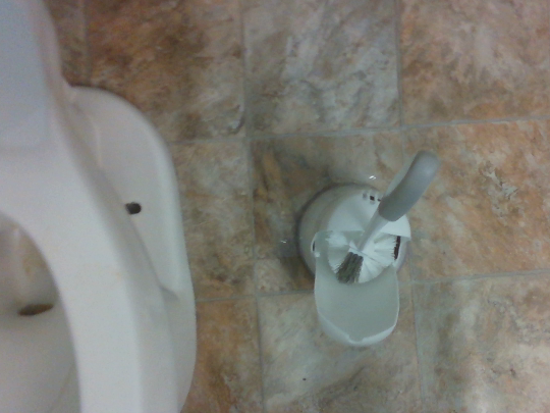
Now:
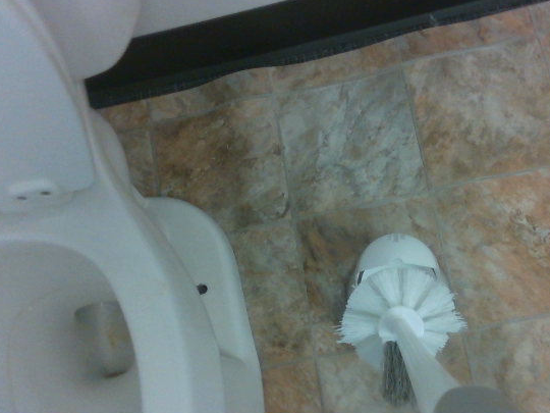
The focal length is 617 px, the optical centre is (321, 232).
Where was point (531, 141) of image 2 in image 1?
[515, 87]
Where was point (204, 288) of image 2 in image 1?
[136, 207]
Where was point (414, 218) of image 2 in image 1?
[379, 156]
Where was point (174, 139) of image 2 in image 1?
[110, 16]
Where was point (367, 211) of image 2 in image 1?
[330, 141]
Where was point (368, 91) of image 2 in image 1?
out of view
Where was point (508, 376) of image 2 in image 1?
[451, 333]
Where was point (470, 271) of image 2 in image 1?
[430, 222]
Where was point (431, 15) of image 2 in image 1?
out of view
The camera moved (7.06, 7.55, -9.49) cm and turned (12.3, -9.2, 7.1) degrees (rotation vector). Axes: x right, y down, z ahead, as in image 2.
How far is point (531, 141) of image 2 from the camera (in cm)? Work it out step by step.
In image 1: (515, 87)
Lens distortion: small
Corrected for the turn = (515, 87) rotated by (-12.3, 9.2, -7.1) degrees = (610, 188)
Disparity in x = 610 - 531 = 79 px
Pixels from centre = 610 - 321 = 289 px
Depth = (focal length × move right - pixels from centre × move ahead) / disparity = (617 × 7.06 - 289 × (-9.49)) / 79 = (4356.02 - (-2742.61)) / 79 = 7098.63 / 79 = 89.9 cm
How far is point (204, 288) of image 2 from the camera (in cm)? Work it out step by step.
In image 1: (136, 207)
Lens distortion: small
Corrected for the turn = (136, 207) rotated by (-12.3, 9.2, -7.1) degrees = (244, 356)
Disparity in y = 356 - 288 = 68 px
Pixels from centre = 356 - 232 = 124 px
Depth = (focal length × move down - pixels from centre × move ahead) / disparity = (617 × 7.55 - 124 × (-9.49)) / 68 = (4658.35 - (-1176.76)) / 68 = 5835.11 / 68 = 85.8 cm
